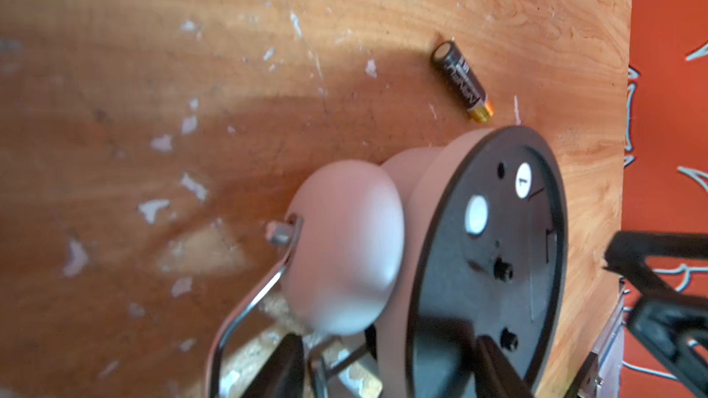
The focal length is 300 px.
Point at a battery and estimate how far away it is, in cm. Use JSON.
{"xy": [449, 59], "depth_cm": 14.8}
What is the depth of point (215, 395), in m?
0.088
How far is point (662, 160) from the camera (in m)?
0.505
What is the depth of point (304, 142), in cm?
11.0
